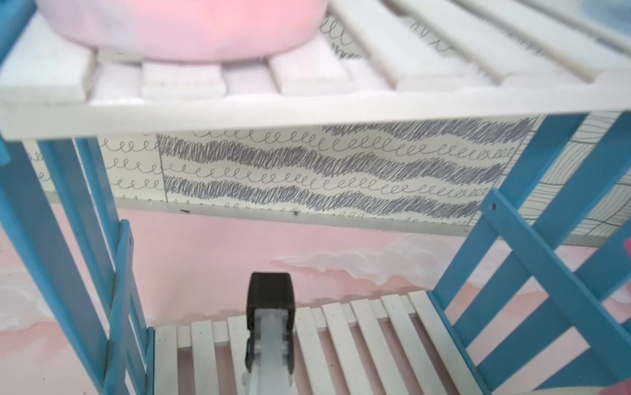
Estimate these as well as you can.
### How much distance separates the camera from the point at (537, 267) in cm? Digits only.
27.6

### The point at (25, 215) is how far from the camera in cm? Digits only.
8.9

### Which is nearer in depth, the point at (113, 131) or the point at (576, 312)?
point at (113, 131)

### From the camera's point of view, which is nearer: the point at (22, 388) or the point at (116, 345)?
point at (116, 345)

